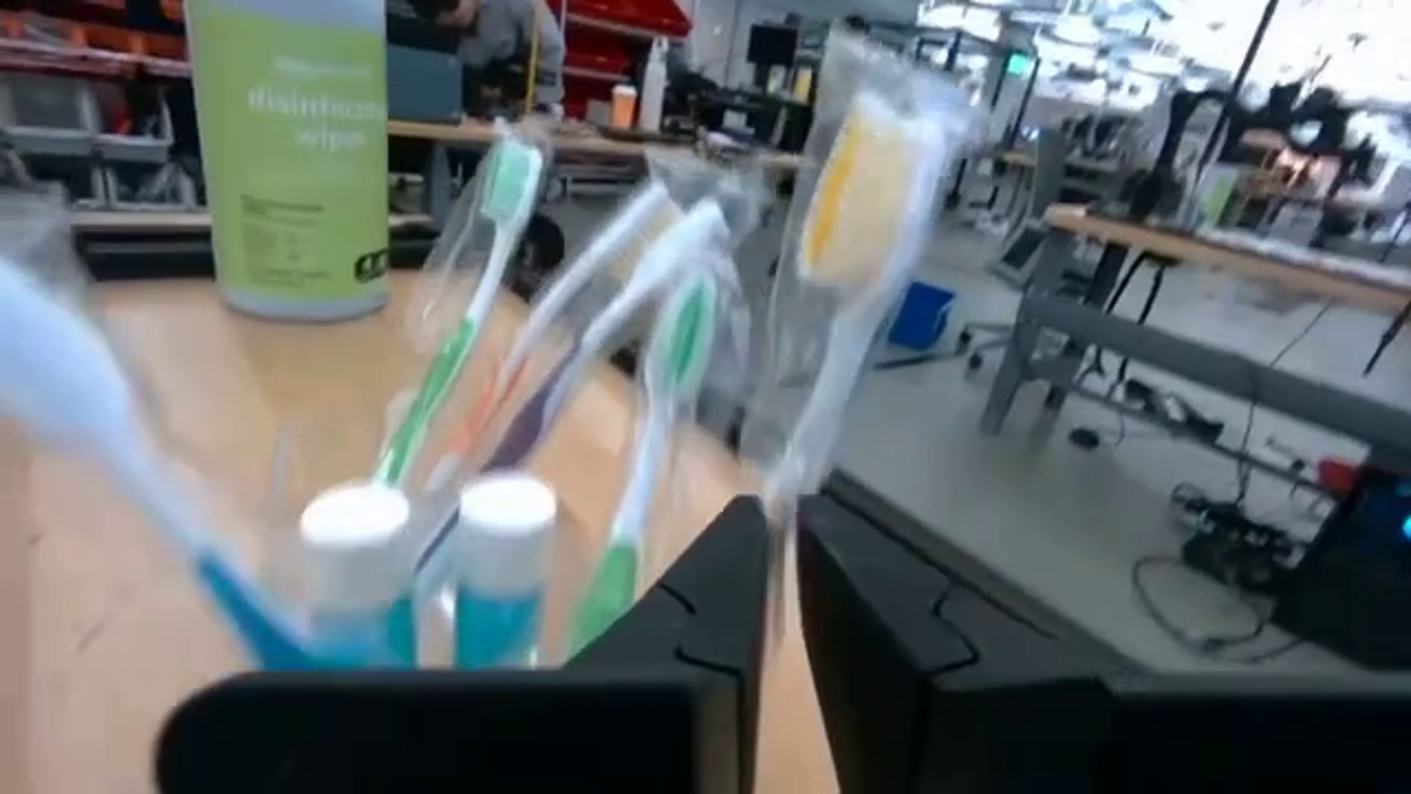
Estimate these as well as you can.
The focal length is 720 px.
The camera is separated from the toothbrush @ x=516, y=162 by 24.4 cm.
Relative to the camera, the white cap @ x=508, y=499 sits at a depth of 16.8 cm.
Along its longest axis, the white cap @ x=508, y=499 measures 3.0 cm.
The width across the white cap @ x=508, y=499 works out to 2.1 cm.
